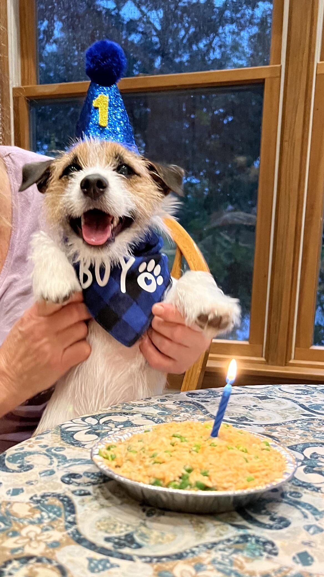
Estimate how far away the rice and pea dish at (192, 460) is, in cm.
45.6
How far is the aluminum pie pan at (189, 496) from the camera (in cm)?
41.1
